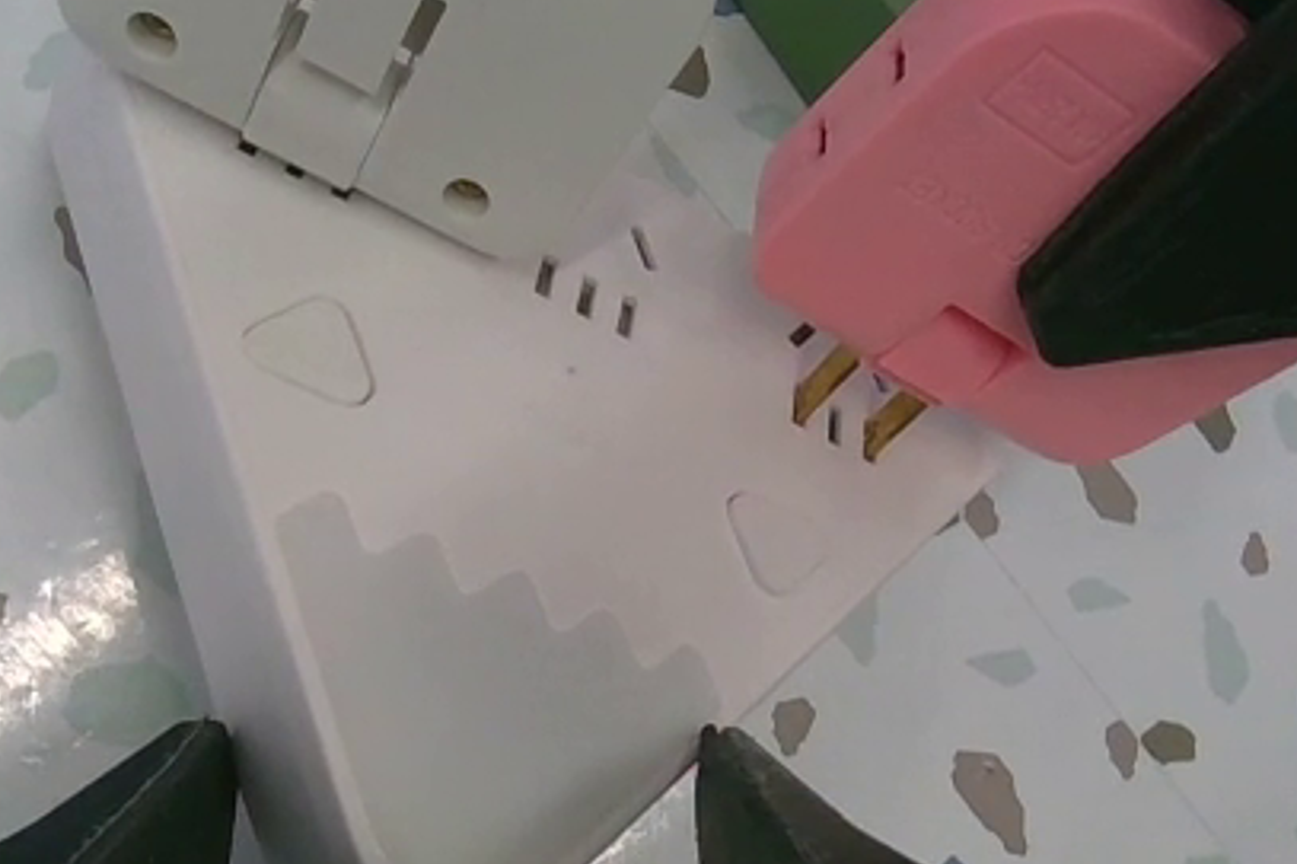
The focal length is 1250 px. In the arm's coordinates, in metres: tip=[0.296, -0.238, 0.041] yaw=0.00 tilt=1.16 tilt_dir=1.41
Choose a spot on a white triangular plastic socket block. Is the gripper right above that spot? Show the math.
White triangular plastic socket block: pixel (447, 600)
Where the gripper would land: (461, 750)
Gap right in the picture ~ -0.006 m
Gap up in the picture ~ 0.015 m
Picture right, in the arm's axes = (cos(yaw), sin(yaw)) = (cos(0.00), sin(0.00)) = (1.000, 0.000)
Picture up, in the arm's axes = (-sin(yaw), cos(yaw)) = (0.000, 1.000)
Move = gap right * picture right + gap up * picture up = -0.006 * (1.000, 0.000) + 0.015 * (0.000, 1.000) = (-0.006, 0.015) m
New position = tip + move = (0.296, -0.238) + (-0.006, 0.015) = (0.290, -0.223) m
Length of the move = sqrt((-0.006)**2 + 0.015**2) = 0.016 m
Lined up (within 0.02 m)? 0.016 < 0.02, so yes
